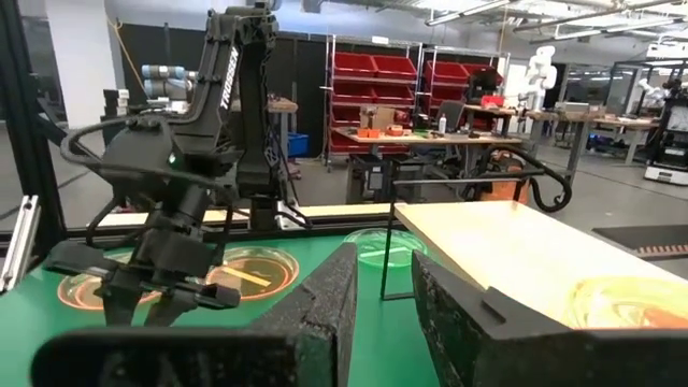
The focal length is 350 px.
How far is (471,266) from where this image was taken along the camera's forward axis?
297 millimetres

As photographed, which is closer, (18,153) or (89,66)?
(18,153)

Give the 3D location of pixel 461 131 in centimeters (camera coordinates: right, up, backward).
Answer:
(116.9, 63.4, -348.1)

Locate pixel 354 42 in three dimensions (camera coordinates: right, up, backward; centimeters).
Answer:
(9.7, 164.9, -374.8)

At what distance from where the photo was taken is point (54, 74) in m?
3.977

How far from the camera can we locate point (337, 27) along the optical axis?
183.69 inches

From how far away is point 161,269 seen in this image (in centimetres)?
31.6

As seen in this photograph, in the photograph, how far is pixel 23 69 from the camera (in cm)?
49.4

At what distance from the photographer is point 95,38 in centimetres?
396.0

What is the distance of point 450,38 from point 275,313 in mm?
5616

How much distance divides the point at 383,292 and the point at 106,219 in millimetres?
569

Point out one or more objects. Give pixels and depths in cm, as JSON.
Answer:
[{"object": "shelf", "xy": [516, 253], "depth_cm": 32.5}]

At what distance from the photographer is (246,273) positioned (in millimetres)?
537

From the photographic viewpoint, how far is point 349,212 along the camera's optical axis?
0.774 m

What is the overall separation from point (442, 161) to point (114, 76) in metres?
3.923

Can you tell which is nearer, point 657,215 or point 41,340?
point 41,340

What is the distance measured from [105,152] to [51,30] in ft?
16.574

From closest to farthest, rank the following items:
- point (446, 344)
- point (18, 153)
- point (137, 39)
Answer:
point (446, 344) < point (18, 153) < point (137, 39)
